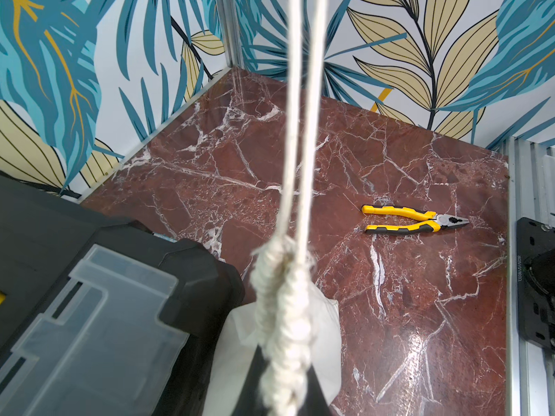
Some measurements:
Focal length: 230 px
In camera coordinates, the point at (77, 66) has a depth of 16 in.
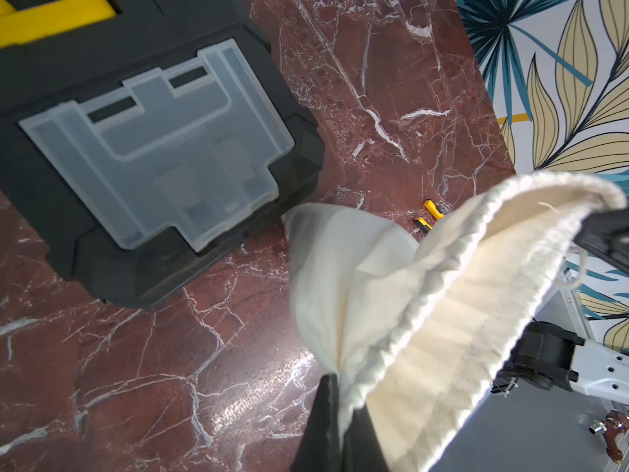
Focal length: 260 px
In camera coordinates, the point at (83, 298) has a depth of 12 in.
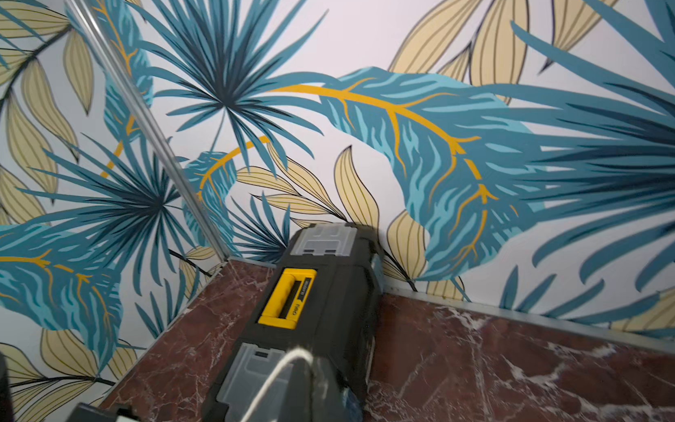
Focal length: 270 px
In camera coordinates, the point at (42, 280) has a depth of 21 in.
